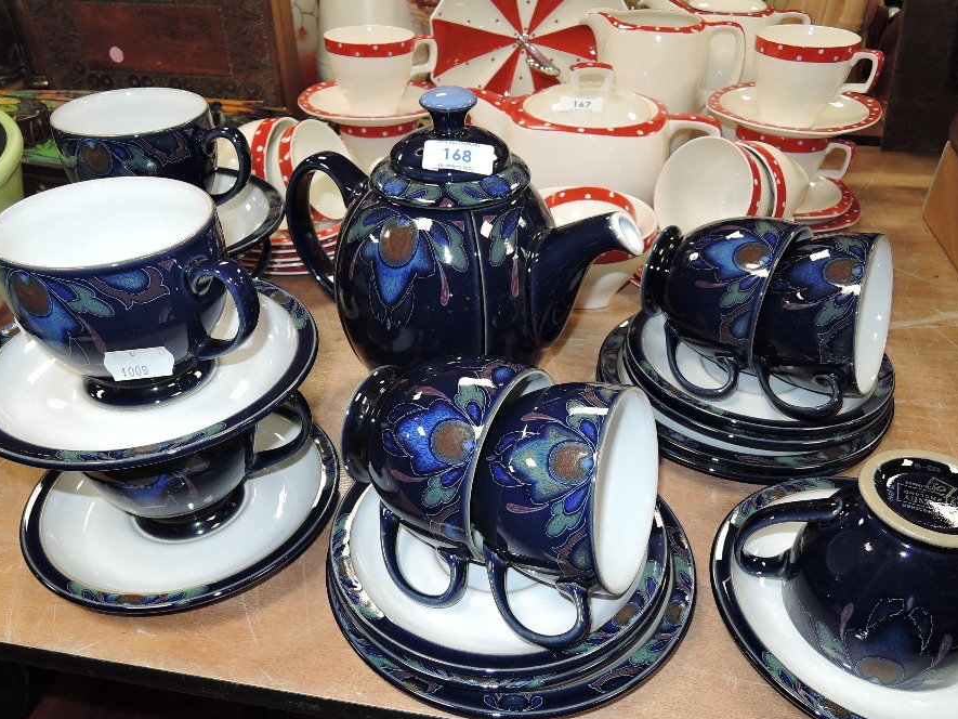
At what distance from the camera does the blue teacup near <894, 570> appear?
Roughly 51.6 cm

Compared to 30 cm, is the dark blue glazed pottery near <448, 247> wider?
Nope

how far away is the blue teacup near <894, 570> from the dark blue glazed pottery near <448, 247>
Roughly 28.0 cm

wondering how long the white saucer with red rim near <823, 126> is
Roughly 14.8 cm

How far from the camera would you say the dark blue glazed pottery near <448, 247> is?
Roughly 61.4 cm

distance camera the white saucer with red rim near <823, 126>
Roughly 93.9 cm

